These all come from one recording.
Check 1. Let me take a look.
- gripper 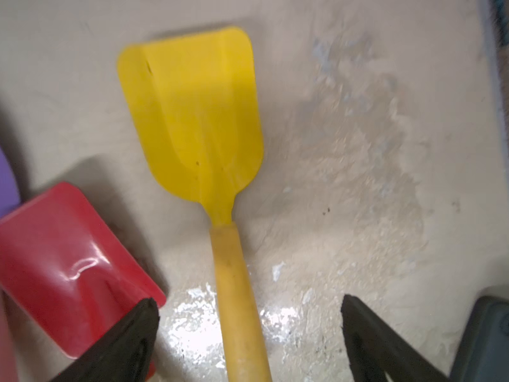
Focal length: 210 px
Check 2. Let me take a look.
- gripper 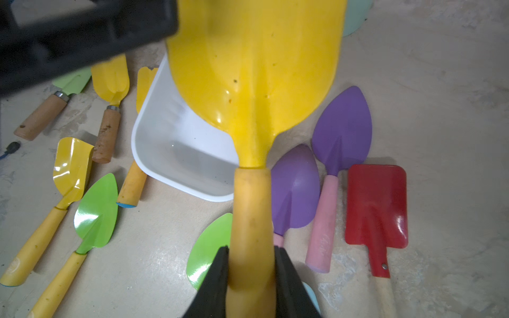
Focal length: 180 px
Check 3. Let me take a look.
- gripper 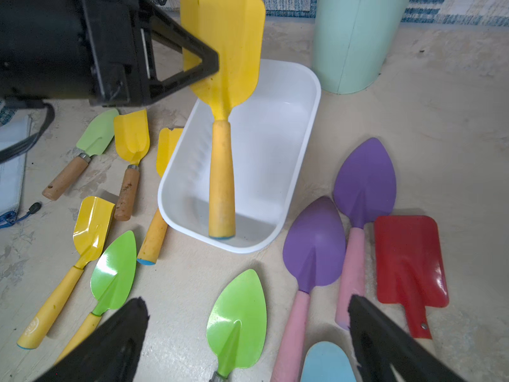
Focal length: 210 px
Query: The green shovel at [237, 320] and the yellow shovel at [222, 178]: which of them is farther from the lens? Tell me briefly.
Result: The green shovel.
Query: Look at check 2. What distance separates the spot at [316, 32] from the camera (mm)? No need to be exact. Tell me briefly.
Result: Close to 83mm.
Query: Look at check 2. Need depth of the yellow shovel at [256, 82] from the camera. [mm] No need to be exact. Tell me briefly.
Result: Close to 84mm.
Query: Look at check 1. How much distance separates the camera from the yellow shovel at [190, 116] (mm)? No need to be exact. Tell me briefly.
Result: Maybe 137mm.
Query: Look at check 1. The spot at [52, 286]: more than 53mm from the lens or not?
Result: yep
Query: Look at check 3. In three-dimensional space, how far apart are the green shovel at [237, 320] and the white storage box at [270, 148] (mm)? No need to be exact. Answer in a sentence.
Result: My estimate is 229mm.
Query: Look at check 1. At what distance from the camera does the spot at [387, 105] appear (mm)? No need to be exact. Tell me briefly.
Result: Looks like 158mm.
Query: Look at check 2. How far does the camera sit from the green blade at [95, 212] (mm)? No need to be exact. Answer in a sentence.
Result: I'd estimate 271mm.
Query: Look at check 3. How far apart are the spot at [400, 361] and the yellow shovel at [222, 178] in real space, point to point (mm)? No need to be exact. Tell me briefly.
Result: approx 158mm
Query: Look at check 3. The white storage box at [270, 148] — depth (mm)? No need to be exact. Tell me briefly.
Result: Close to 341mm.
